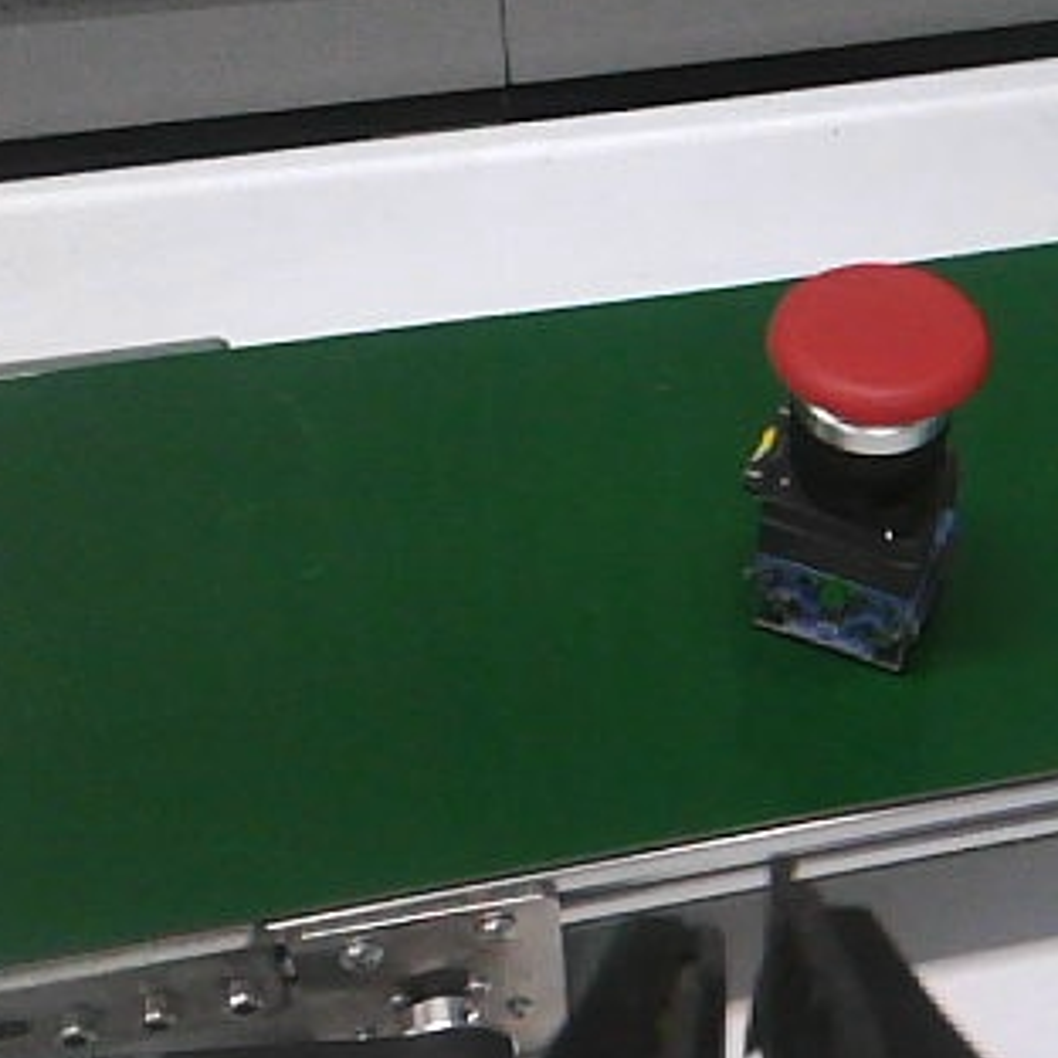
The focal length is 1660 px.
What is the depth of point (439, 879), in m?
0.306
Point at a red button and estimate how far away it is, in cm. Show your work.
Pixel: (883, 344)
Edges: (768, 345), (988, 345)
Size in the image = 988 - 768 = 220 px
Real size ~ 3.8 cm
Depth = focal length * real size / size in the image = 1660 * 3.8 / 220 = 28.7 cm
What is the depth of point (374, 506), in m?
0.361
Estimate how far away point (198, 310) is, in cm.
49.5
